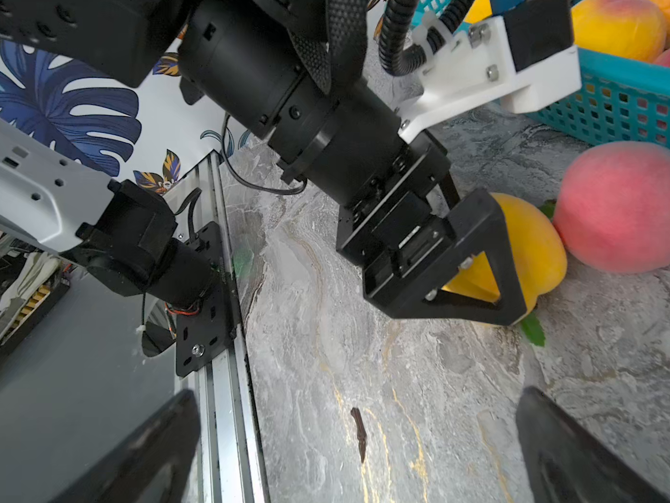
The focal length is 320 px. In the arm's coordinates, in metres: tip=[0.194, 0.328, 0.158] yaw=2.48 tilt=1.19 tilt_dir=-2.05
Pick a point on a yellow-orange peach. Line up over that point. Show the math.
Yellow-orange peach: pixel (533, 250)
Going straight down, the gripper lands at: (465, 461)
Error right in the image ≈ 0.069 m
Error up in the image ≈ 0.088 m
Image right, in the arm's axes = (cos(yaw), sin(yaw)) = (cos(2.48), sin(2.48)) = (-0.789, 0.614)
Image up, in the arm's axes = (-sin(yaw), cos(yaw)) = (-0.614, -0.789)
Move = error right × image right + error up × image up = 0.069 × (-0.789, 0.614) + 0.088 × (-0.614, -0.789) = (-0.108, -0.027) m
New position = tip + move = (0.194, 0.328) + (-0.108, -0.027) = (0.086, 0.301) m
Length of the move = √((-0.108)² + (-0.027)²) = 0.111 m
Already lined up (within 0.02 m)? 0.111 ≥ 0.02, so no
